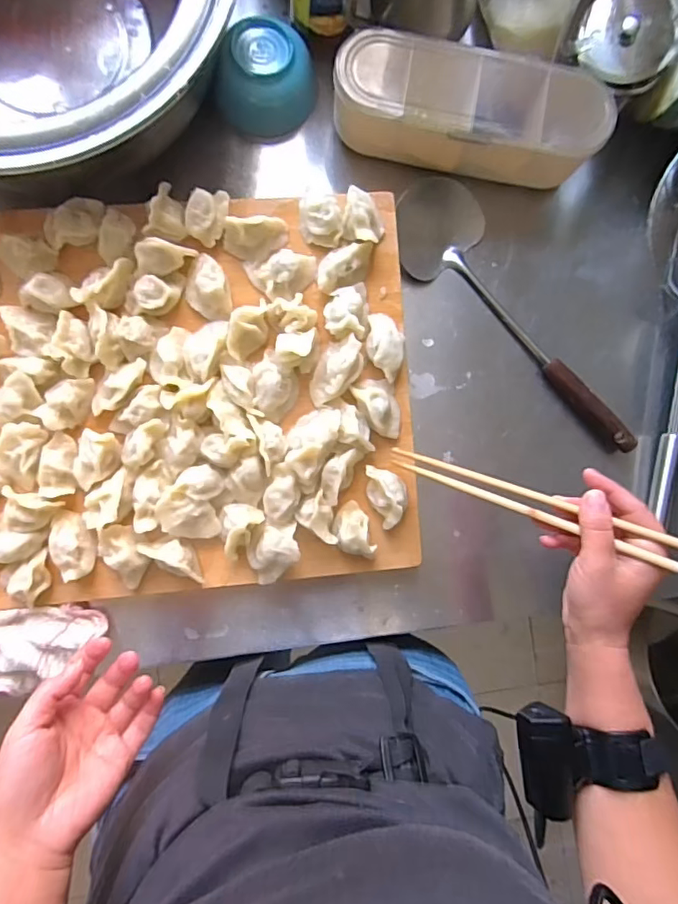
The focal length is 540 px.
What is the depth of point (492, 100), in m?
0.500
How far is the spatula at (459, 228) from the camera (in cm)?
56.1
